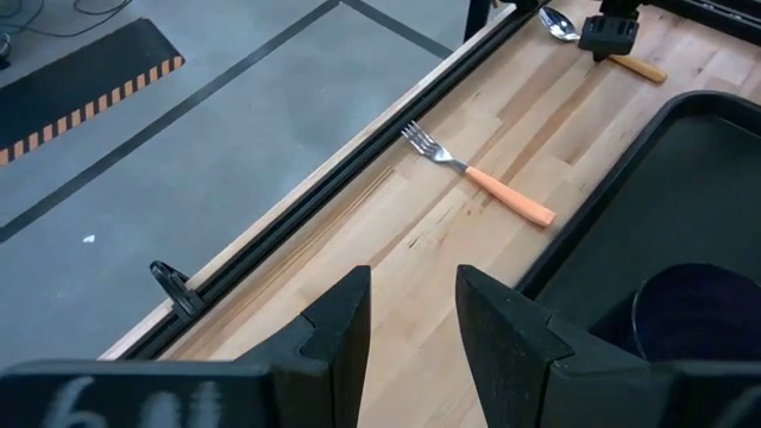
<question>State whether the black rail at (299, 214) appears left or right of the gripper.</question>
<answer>Left</answer>
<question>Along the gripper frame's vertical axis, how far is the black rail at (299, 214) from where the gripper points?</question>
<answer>Down by 3.5 inches</answer>
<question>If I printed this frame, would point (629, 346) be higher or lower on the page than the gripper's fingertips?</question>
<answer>Lower</answer>
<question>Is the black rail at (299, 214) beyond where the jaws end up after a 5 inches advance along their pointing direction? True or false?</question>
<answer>True</answer>
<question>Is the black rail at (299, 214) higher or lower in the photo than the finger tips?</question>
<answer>Higher</answer>
